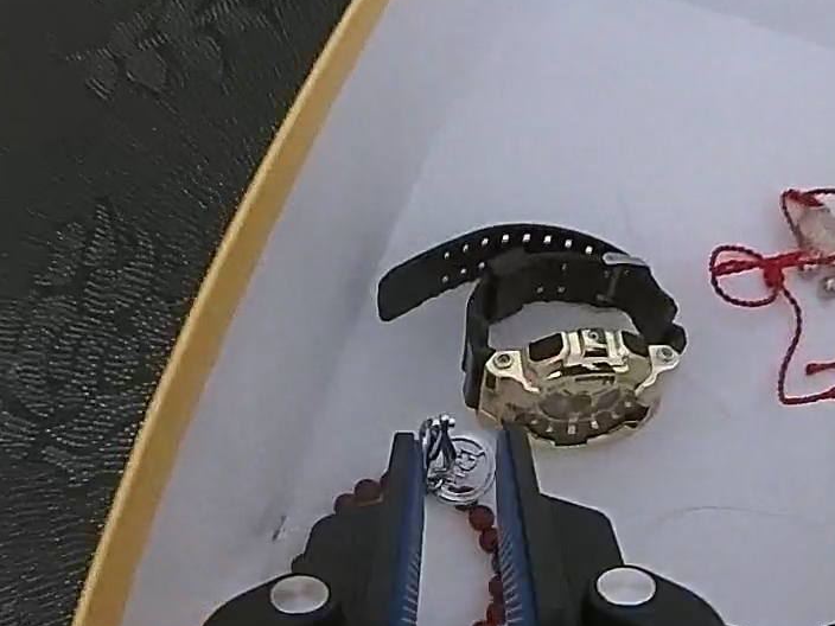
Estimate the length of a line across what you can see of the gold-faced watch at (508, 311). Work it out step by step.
Actual size ≈ 8.4 cm
Endpoints: (406, 261), (660, 387)
Size in pixels = √((660 - 406)² + (387 - 261)²) = 284 px
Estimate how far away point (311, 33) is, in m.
0.30
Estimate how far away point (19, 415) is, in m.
0.23
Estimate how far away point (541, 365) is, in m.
0.19
